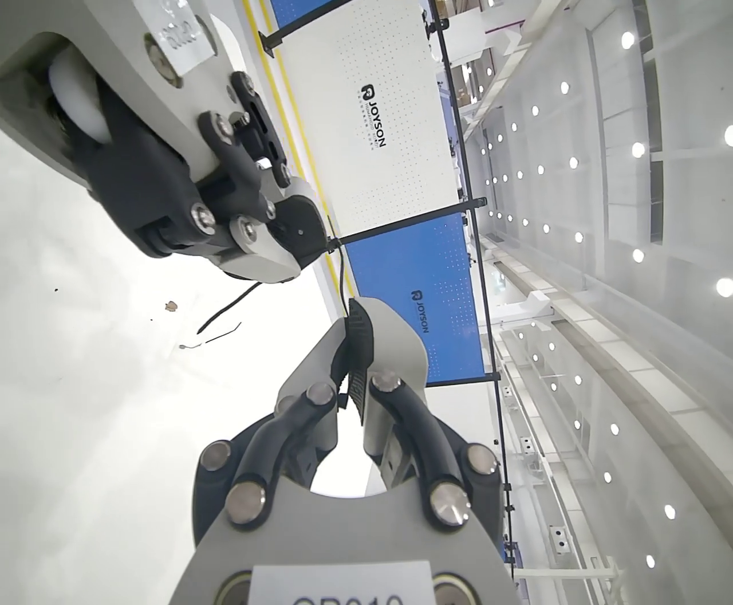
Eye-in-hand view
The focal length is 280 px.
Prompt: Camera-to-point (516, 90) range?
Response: That's 17ft.

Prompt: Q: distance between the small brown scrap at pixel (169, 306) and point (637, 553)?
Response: Straight line: 21ft.

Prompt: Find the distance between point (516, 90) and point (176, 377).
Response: Somewhere around 23ft.

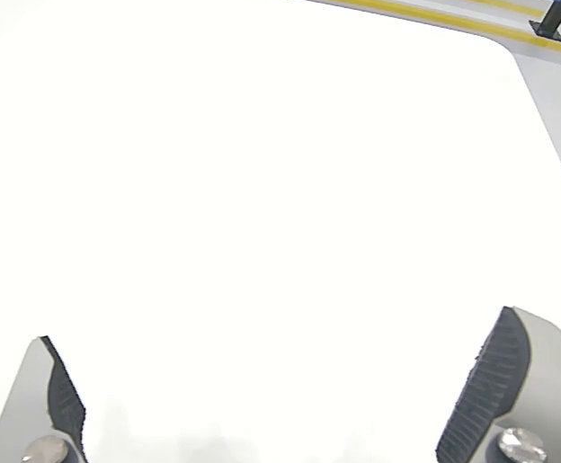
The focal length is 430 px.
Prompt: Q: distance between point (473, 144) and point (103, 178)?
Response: Straight line: 1ft.

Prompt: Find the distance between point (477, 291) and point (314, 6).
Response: Somewhere around 1ft.

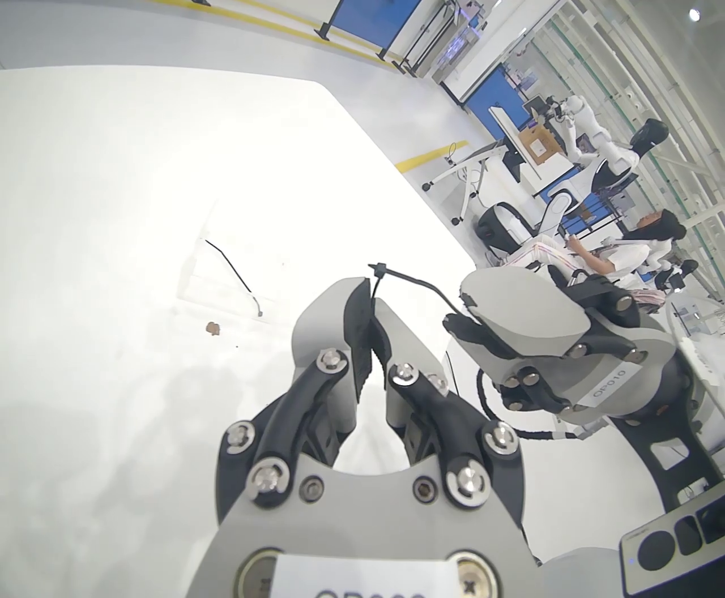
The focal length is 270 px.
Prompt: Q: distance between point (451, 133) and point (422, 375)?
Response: Straight line: 15ft.

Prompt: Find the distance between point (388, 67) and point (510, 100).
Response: Somewhere around 7ft.

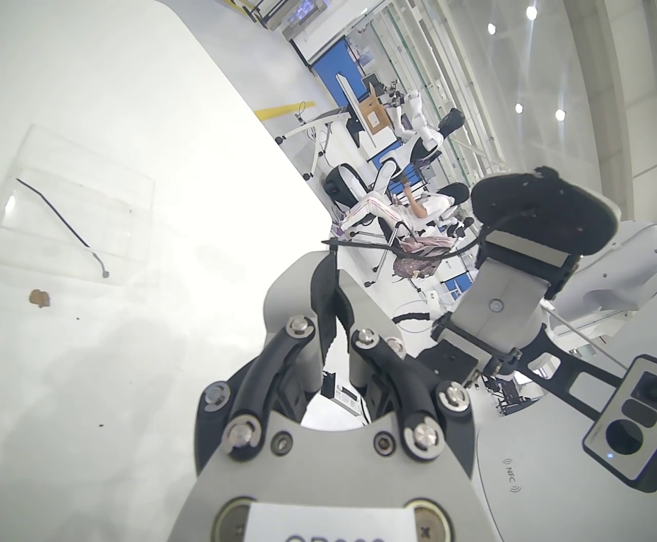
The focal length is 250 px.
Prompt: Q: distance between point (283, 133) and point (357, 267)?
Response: Straight line: 5ft.

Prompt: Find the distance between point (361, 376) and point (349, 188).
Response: Somewhere around 9ft.

